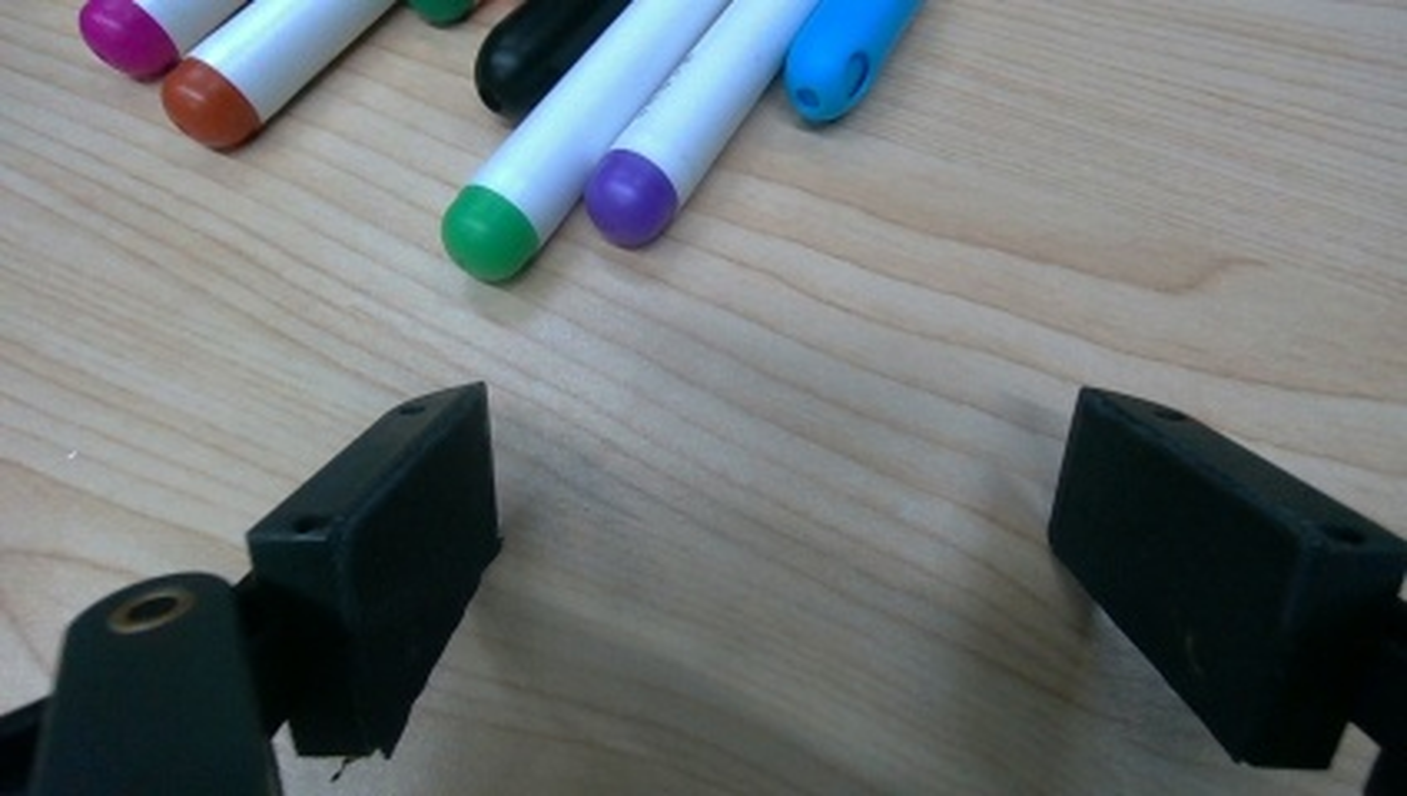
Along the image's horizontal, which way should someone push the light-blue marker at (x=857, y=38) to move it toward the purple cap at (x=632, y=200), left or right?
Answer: left
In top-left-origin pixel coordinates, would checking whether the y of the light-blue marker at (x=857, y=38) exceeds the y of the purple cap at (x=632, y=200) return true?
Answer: no
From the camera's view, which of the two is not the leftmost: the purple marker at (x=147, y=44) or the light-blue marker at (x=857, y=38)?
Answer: the light-blue marker
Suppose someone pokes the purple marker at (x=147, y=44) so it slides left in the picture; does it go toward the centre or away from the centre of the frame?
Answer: away from the centre
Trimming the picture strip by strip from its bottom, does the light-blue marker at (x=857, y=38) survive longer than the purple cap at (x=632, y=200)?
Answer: yes
